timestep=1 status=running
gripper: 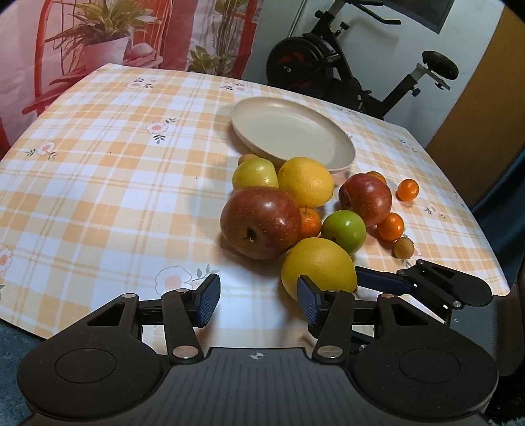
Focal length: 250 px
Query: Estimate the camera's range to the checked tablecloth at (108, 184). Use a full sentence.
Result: The range from the camera to the checked tablecloth at (108, 184) is 0.227 m.
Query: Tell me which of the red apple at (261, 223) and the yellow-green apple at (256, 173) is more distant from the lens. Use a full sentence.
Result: Measured from the camera, the farther of the red apple at (261, 223) and the yellow-green apple at (256, 173) is the yellow-green apple.
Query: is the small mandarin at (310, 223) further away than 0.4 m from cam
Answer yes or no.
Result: No
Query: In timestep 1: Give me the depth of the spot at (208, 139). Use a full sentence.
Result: The spot at (208, 139) lies at roughly 0.313 m from the camera.
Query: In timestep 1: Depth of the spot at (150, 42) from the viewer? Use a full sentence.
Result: The camera depth at the spot at (150, 42) is 0.530 m.
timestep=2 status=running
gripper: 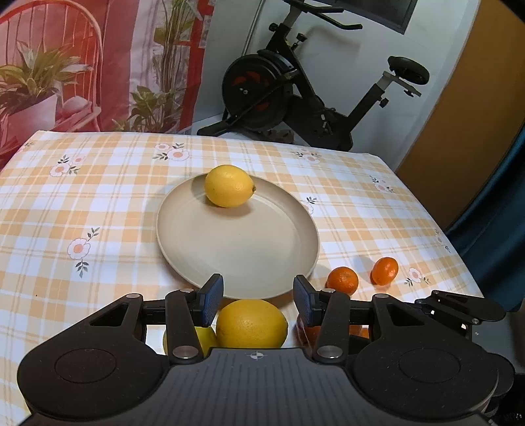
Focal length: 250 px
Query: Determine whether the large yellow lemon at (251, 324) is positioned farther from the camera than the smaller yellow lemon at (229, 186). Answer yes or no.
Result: No
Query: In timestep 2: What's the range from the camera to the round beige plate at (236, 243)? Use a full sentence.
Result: The range from the camera to the round beige plate at (236, 243) is 0.296 m.
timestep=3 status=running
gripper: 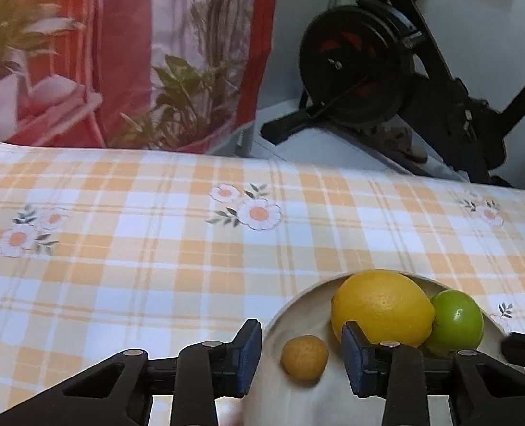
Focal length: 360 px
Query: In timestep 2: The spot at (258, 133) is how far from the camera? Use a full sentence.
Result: The spot at (258, 133) has a depth from the camera of 1.476 m.
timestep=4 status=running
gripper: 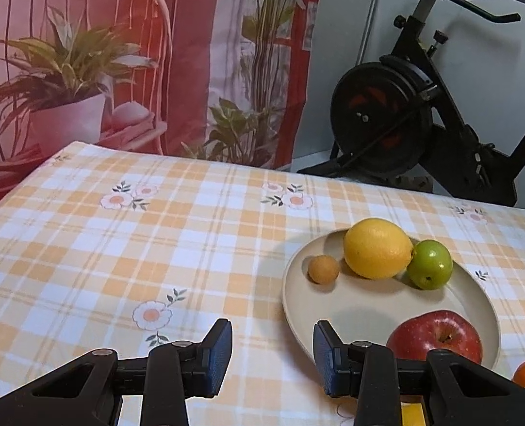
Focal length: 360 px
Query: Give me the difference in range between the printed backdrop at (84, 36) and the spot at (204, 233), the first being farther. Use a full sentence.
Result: Seen from the camera, the printed backdrop at (84, 36) lies further off than the spot at (204, 233) by about 0.113 m.
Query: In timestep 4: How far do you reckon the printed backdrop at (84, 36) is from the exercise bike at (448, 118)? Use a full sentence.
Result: The direct distance between the printed backdrop at (84, 36) and the exercise bike at (448, 118) works out to 1.155 m.
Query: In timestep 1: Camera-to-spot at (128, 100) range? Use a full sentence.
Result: Seen from the camera, the spot at (128, 100) lies at a depth of 0.336 m.
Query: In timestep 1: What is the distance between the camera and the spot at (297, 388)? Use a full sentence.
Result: The image puts the spot at (297, 388) at a depth of 0.047 m.
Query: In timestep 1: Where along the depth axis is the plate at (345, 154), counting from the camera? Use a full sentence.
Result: Relative to the camera, the plate at (345, 154) sits at a depth of 0.355 m.
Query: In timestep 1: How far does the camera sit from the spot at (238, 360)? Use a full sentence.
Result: The camera sees the spot at (238, 360) at a depth of 0.057 m.
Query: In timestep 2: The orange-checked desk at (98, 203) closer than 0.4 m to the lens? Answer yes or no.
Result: Yes
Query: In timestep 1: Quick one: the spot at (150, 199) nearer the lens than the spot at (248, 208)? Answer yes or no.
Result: No
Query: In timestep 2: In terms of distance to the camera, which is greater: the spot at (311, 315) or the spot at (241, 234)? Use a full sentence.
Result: Of the spot at (311, 315) and the spot at (241, 234), the one farther from the camera is the spot at (241, 234).
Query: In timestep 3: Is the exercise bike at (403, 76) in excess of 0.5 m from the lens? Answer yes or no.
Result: Yes
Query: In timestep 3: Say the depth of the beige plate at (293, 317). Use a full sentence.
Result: The distance from the camera to the beige plate at (293, 317) is 0.211 m.
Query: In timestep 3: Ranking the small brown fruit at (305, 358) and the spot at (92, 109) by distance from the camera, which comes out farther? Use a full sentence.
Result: Between the small brown fruit at (305, 358) and the spot at (92, 109), the greater distance from the camera belongs to the spot at (92, 109).
